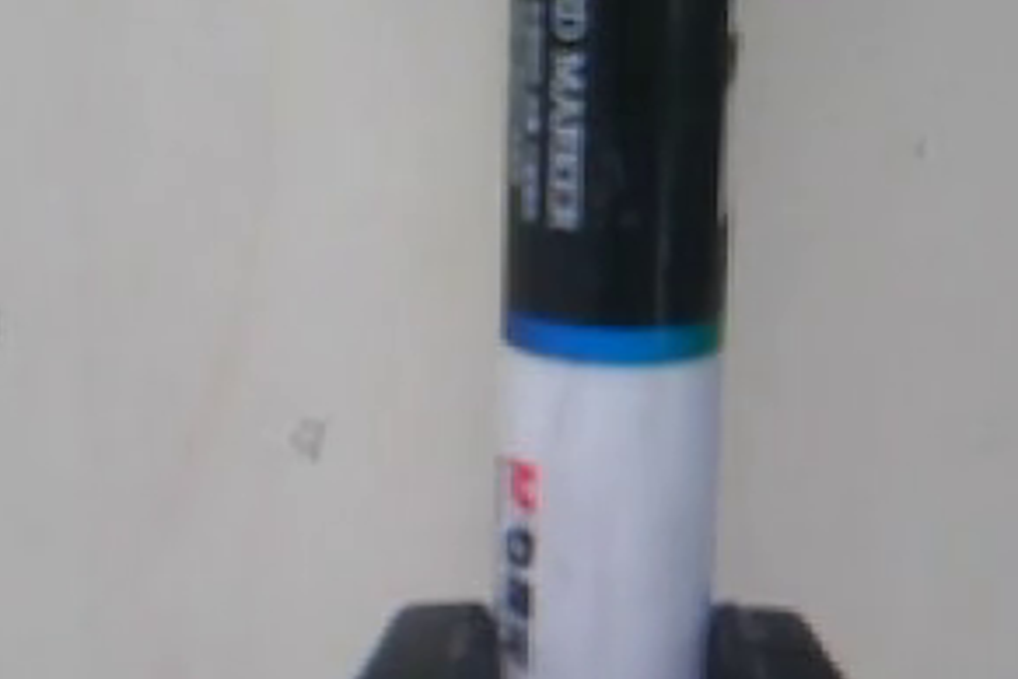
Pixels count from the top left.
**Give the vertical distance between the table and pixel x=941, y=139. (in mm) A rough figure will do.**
0 millimetres

